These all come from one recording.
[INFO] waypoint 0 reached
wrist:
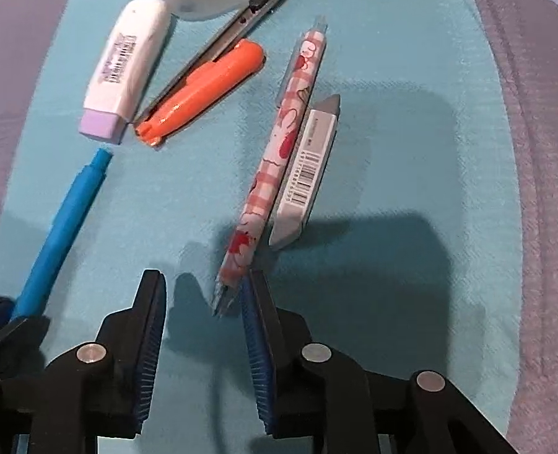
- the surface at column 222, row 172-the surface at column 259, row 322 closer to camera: surface at column 259, row 322
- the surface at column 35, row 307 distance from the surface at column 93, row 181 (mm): 65
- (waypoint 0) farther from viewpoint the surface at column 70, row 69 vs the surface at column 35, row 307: surface at column 70, row 69
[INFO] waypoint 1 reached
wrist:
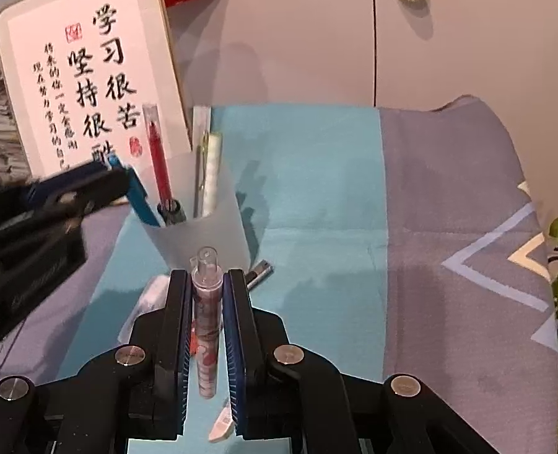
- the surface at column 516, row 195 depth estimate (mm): 333
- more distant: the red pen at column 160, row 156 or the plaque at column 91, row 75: plaque
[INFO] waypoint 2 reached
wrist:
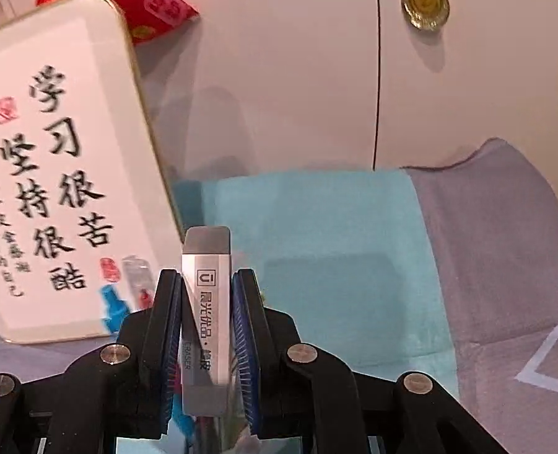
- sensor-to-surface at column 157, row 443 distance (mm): 222
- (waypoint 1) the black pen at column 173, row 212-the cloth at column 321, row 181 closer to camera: black pen
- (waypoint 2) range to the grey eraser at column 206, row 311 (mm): 117
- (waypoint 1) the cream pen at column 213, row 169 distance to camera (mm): 267
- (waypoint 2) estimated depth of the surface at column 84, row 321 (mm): 264
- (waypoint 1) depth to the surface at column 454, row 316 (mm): 275
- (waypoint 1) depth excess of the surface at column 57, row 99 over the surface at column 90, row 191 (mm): 151
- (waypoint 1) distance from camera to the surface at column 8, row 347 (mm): 280
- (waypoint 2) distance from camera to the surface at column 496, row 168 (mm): 363
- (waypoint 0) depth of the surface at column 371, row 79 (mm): 161
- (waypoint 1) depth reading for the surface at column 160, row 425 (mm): 68
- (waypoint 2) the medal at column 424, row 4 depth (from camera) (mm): 382
